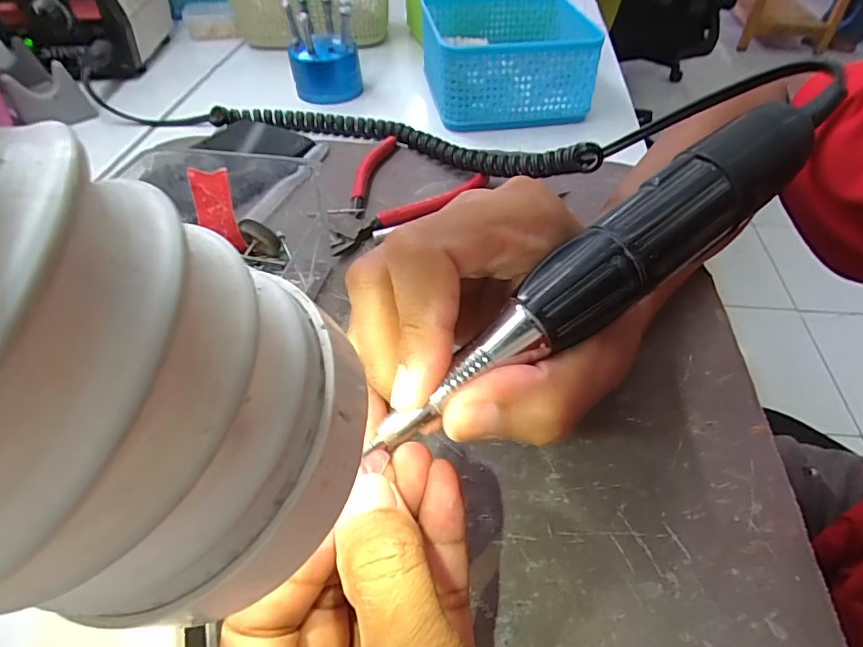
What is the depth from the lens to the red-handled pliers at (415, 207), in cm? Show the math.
Edges: (332, 253), (489, 177)
Physical span across the view ~ 11.5 cm
Span in the image = sqrt((489 - 332)**2 + (253 - 177)**2) = 174 px
Focal length ~ 500 px
Distance from the camera = focal length * physical span / span in the image = 500 * 11.5 / 174 = 33.0 cm
